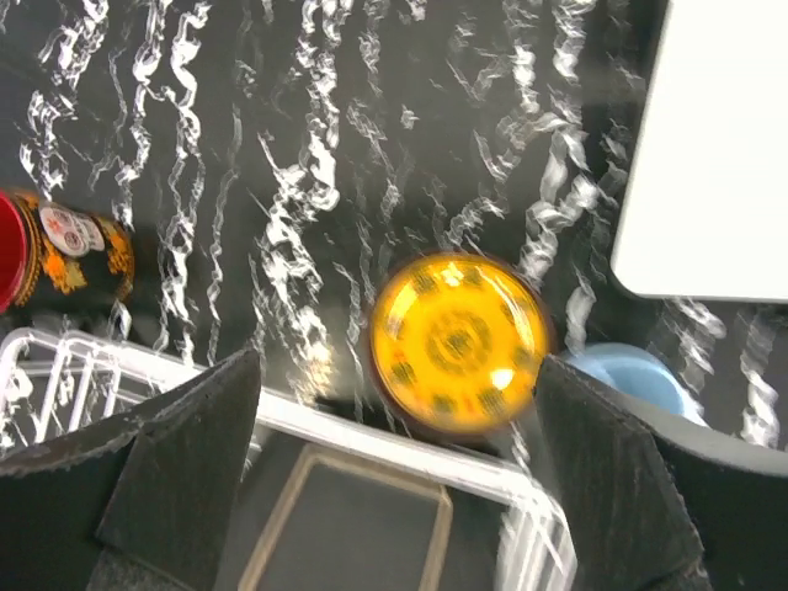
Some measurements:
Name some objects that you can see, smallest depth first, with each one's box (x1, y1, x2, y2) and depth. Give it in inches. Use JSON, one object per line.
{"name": "light blue cup", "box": [564, 344, 707, 426], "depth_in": 11.2}
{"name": "yellow patterned bowl", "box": [369, 254, 553, 437], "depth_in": 15.7}

